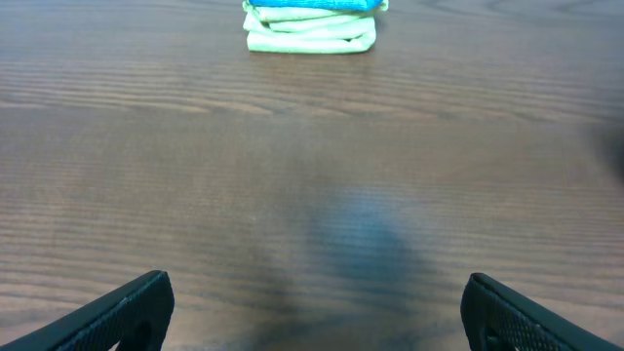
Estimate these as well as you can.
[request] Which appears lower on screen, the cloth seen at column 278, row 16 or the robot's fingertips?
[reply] the robot's fingertips
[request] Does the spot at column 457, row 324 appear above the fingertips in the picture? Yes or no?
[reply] no
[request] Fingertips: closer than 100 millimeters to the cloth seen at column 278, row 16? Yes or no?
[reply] no
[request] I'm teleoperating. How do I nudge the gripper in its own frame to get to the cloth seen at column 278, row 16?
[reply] 40 millimeters left; 78 millimeters up; 313 millimeters forward
